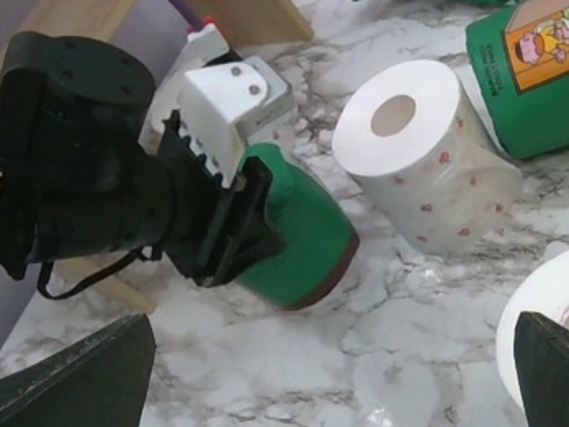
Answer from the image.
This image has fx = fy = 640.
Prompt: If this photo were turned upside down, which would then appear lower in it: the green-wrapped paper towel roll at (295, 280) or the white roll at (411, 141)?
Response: The white roll

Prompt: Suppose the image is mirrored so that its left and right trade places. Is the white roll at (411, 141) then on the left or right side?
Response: Left

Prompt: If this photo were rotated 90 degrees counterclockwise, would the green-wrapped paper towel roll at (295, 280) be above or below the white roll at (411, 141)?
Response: Below

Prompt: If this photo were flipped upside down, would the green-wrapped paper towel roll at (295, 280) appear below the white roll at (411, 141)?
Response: No

